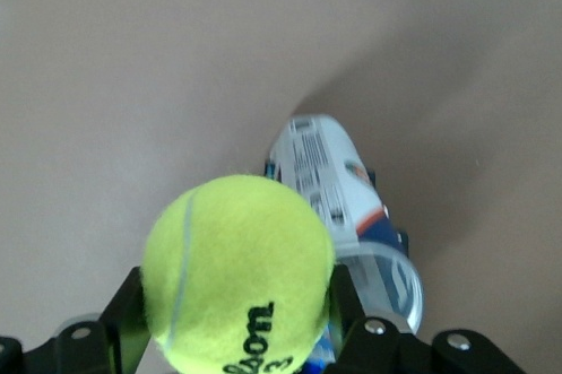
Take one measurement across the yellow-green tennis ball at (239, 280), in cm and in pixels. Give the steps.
True size ~ 5.9 cm
Endpoints: (141, 269), (325, 291)
Size in pixels = sqrt((325 - 141)**2 + (291 - 269)**2) = 185 px
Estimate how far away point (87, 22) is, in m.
0.392
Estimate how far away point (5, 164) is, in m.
0.442
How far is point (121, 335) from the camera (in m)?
0.119
